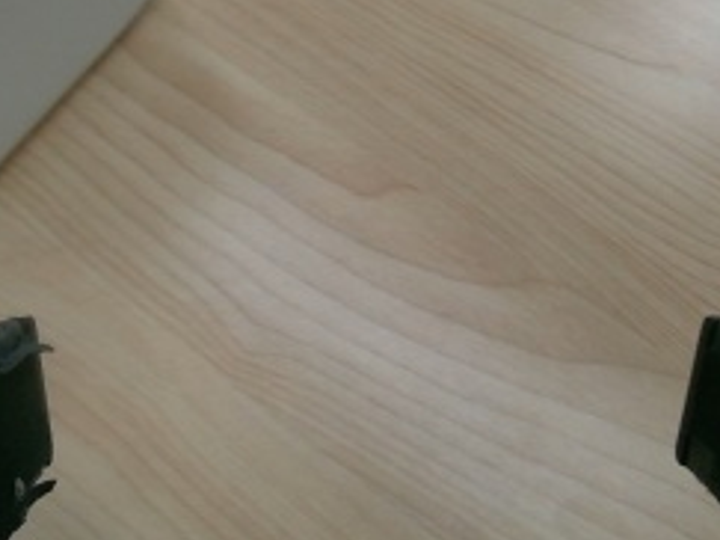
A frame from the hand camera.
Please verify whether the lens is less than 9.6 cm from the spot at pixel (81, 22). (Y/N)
N
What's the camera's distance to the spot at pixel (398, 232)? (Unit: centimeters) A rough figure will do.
21 cm
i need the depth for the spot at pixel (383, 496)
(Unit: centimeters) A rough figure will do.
18 cm
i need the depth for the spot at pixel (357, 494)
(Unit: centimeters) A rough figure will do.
18 cm
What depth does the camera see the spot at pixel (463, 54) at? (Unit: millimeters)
231 mm
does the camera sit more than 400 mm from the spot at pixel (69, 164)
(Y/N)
N
